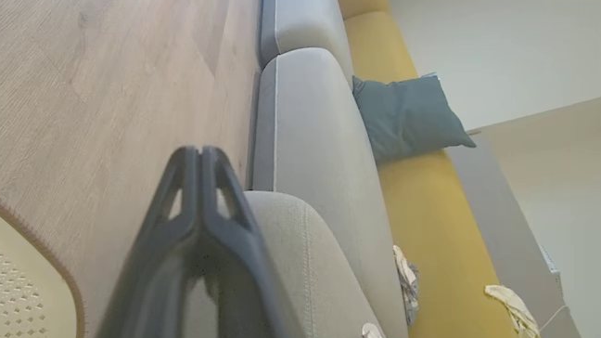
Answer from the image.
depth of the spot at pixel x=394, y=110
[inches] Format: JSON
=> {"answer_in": 82.3}
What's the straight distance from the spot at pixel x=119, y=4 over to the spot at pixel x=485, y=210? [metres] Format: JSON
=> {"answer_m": 1.771}
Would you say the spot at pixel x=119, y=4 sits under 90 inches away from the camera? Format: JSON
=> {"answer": true}
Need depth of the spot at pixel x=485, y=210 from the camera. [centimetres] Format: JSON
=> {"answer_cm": 215.6}
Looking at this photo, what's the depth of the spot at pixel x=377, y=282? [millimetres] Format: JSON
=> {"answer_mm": 1208}
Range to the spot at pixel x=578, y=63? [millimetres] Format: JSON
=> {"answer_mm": 2584}
